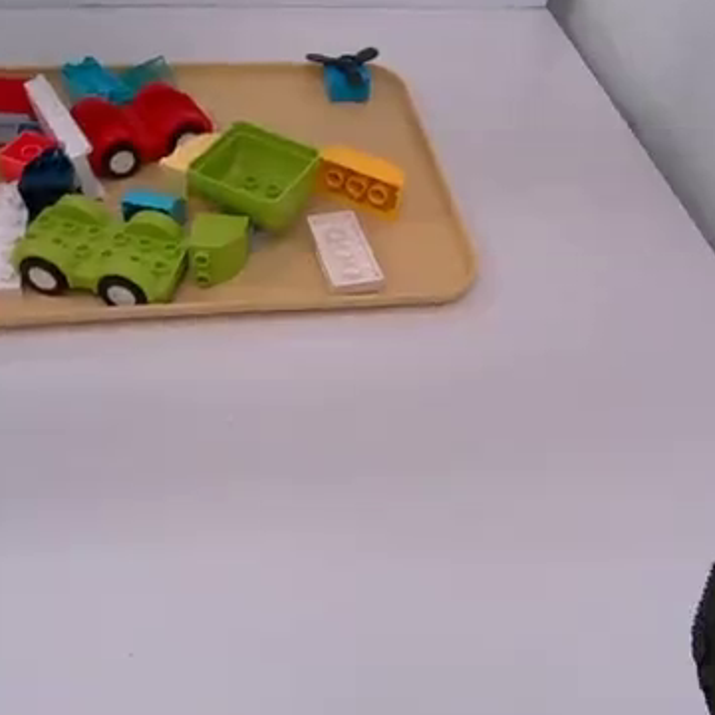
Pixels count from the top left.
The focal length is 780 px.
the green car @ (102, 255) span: 9.6 centimetres
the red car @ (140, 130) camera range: 53.0 centimetres
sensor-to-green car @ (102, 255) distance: 45.1 centimetres
